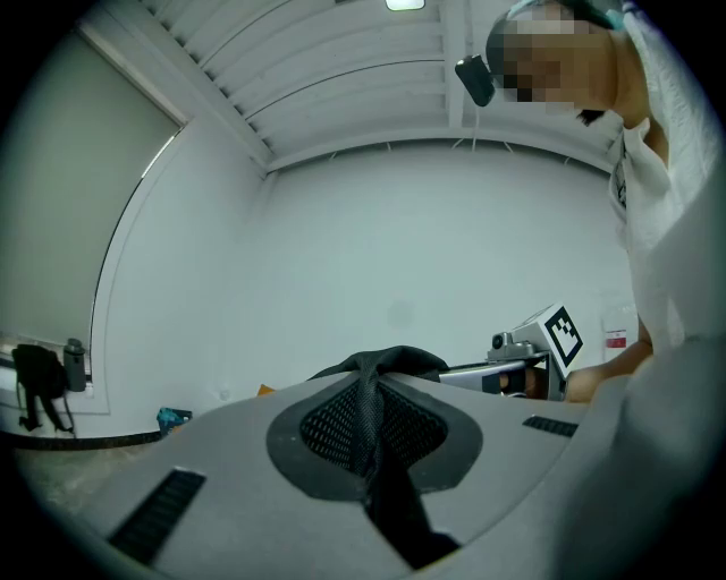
range to the point at (386, 216)	4ft
camera-nearest of the point at (424, 185) and the point at (352, 163)	The point at (424, 185)
farther of the point at (442, 344) and the point at (330, 137)	The point at (330, 137)
